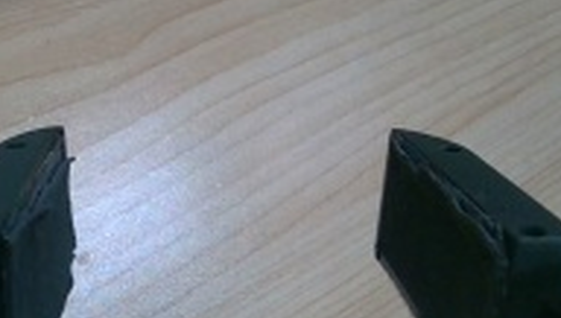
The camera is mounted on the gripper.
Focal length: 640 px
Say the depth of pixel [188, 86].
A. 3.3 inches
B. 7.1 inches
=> B
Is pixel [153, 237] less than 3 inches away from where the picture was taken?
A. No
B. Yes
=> A
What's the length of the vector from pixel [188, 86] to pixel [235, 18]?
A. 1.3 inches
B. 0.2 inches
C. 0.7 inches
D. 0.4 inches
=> A
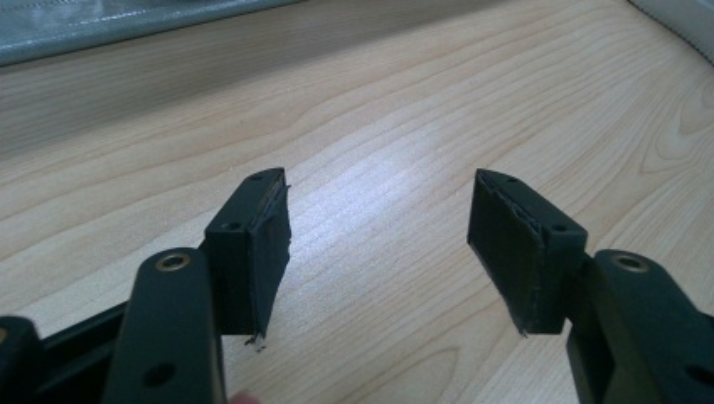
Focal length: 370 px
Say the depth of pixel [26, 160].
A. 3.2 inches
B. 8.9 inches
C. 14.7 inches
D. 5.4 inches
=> D
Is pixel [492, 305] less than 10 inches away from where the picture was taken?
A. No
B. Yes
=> B
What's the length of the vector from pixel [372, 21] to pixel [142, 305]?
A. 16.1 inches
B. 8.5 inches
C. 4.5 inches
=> B
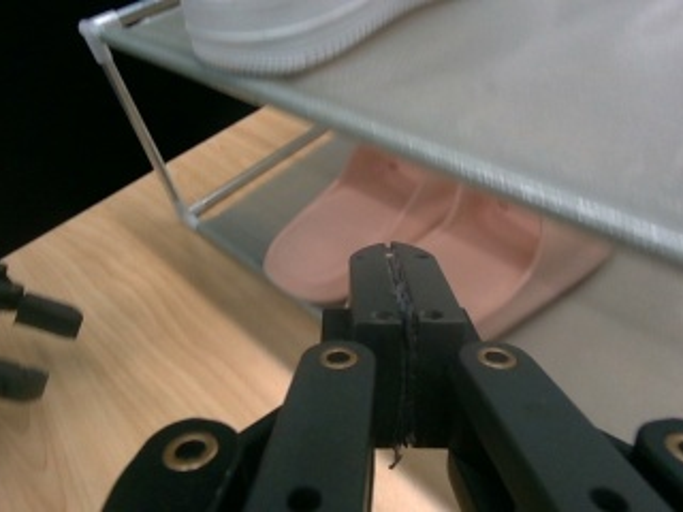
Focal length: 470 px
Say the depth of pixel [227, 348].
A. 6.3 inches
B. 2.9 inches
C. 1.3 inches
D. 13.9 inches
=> D
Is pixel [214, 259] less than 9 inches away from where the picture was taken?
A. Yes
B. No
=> B
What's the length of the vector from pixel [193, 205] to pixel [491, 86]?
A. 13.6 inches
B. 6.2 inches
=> A
